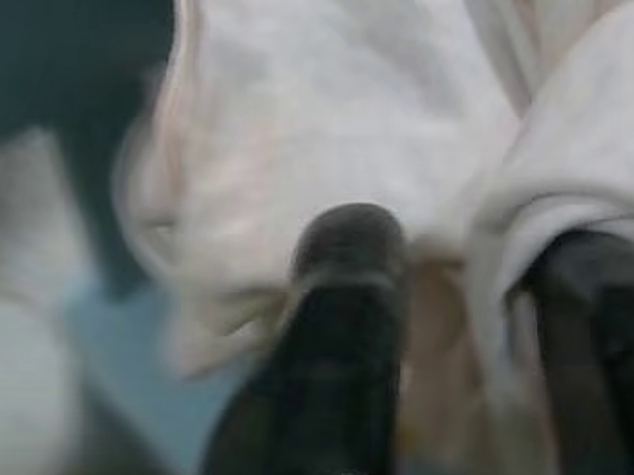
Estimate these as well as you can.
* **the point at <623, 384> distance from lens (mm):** 64
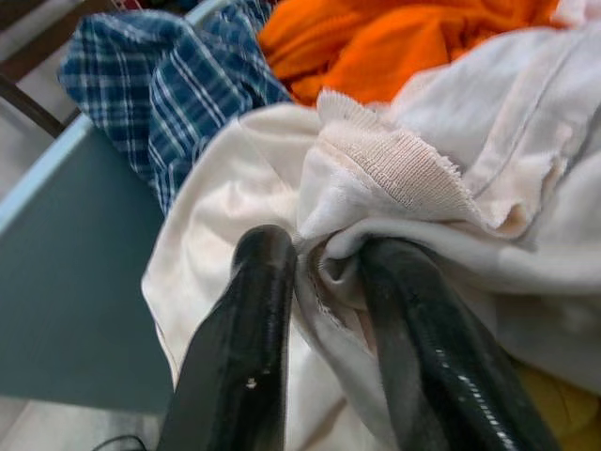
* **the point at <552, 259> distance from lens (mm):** 82
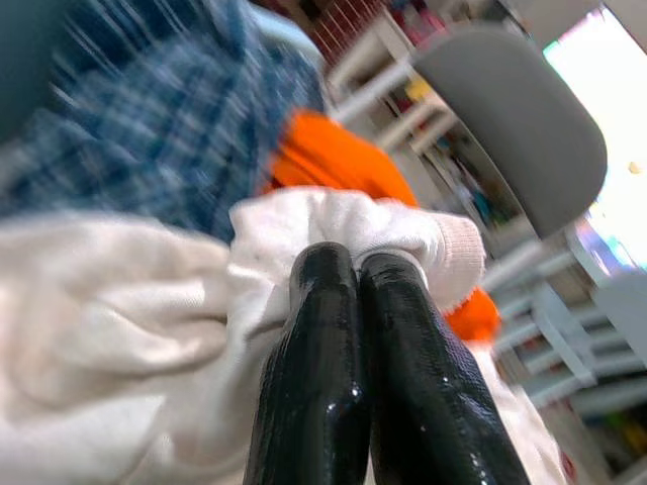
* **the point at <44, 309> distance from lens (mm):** 99
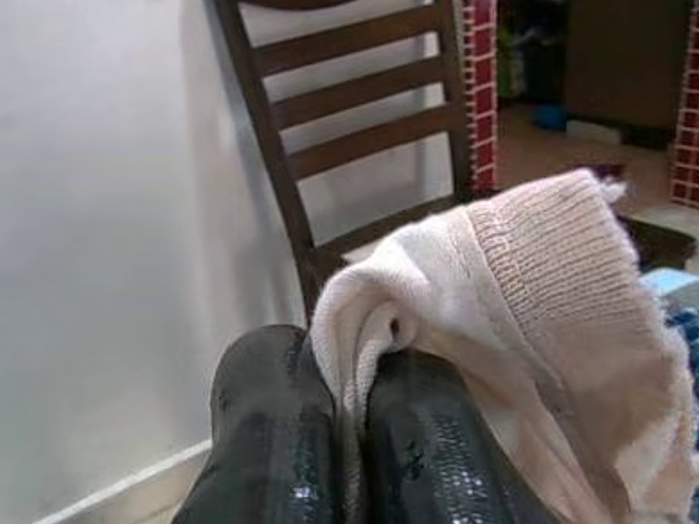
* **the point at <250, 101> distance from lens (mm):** 1003
